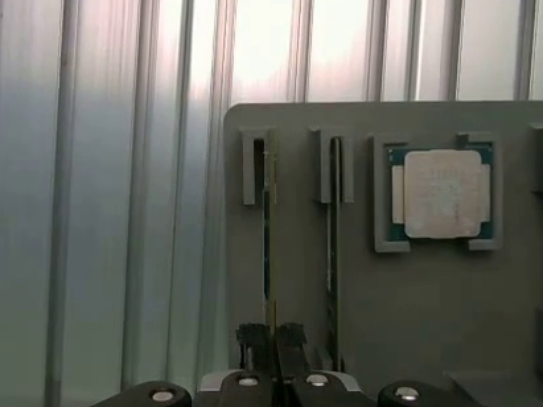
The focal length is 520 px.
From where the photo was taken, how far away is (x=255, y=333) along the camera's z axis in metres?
0.149

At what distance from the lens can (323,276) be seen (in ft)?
0.876

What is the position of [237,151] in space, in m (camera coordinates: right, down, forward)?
(-0.017, -0.026, 0.260)

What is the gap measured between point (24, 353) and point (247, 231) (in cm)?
13.5

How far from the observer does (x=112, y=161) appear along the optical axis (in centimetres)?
26.8

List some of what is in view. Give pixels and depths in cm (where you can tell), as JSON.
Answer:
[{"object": "holder", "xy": [354, 292], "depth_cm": 26.9}, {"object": "ram", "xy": [266, 239]}, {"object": "square silvery processor chip", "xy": [440, 192], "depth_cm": 25.7}]

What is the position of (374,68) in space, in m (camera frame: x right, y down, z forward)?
(0.055, -0.072, 0.276)

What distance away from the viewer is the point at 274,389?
113mm

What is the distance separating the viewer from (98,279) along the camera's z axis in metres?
0.271

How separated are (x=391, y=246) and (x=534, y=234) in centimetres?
7.9

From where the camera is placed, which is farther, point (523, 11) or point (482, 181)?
point (523, 11)

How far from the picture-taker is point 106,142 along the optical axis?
0.267 metres

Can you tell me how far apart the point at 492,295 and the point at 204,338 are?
152 millimetres

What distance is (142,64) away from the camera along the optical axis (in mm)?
269

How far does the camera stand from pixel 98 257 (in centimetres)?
27.0

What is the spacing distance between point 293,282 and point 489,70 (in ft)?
0.500
